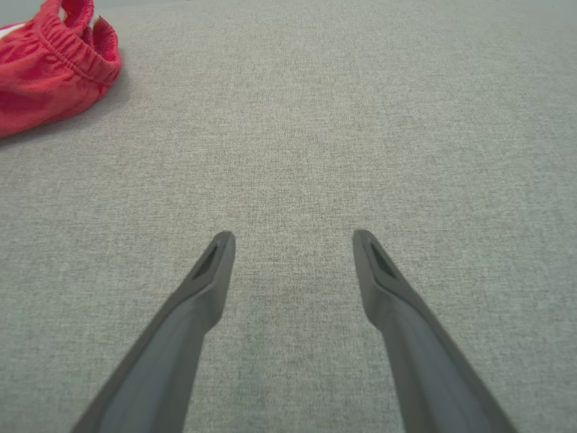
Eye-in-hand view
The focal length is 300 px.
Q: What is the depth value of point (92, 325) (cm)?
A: 13
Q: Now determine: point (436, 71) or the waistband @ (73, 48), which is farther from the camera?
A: point (436, 71)
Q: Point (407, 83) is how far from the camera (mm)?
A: 204
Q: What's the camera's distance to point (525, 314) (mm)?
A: 123
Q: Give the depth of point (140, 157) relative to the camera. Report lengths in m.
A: 0.17
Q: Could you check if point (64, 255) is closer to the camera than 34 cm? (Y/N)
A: Y.
